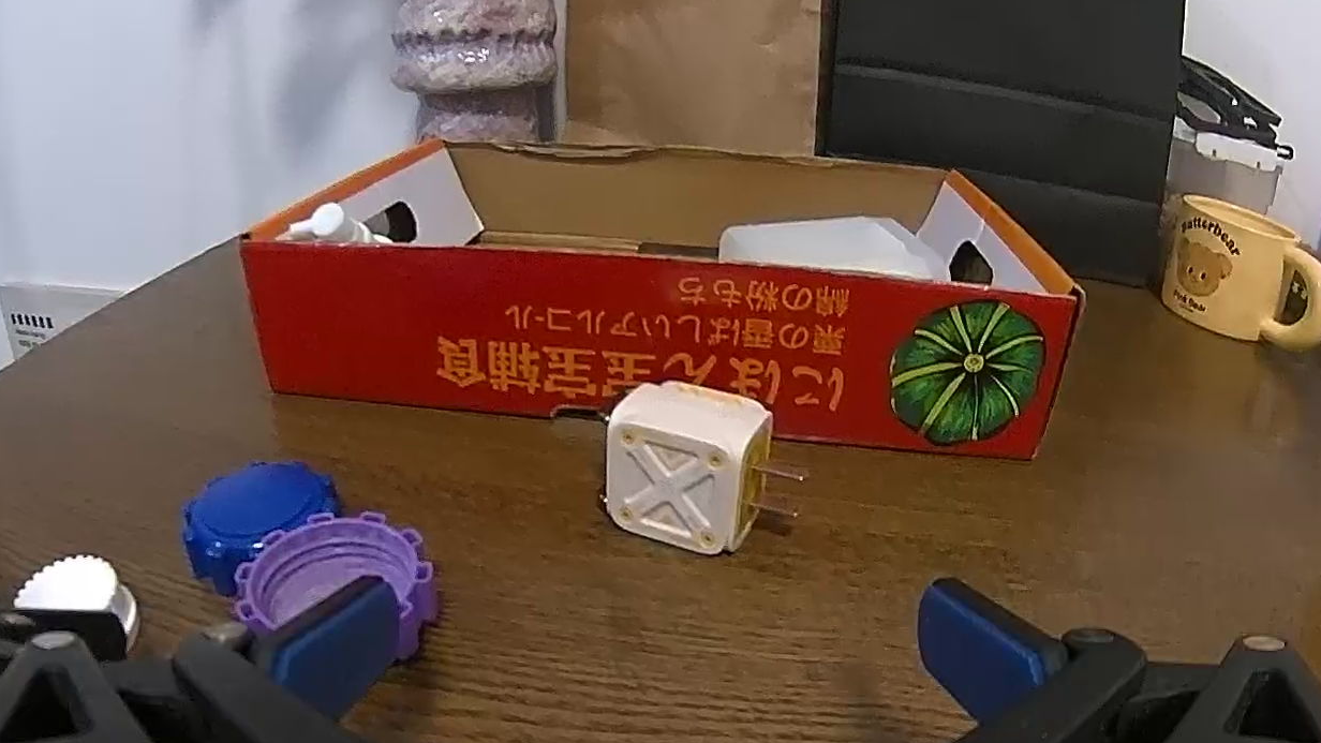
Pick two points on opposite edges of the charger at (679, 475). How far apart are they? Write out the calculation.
Actual span ≈ 4.9 cm
Edge pixels: (665, 543), (699, 386)
Apparent span = √((699 − 665)² + (543 − 386)²) = 161 px
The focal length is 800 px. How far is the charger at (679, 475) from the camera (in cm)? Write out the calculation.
Depth = focal length × actual span ÷ apparent span = 800 × 4.9 ÷ 161 = 24.3 cm
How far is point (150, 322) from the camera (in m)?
0.391
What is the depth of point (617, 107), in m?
0.595
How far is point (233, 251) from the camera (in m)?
0.504
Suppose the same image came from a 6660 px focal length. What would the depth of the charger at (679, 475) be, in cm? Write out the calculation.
Depth = focal length × actual span ÷ apparent span = 6660 × 4.9 ÷ 161 = 202.7 cm
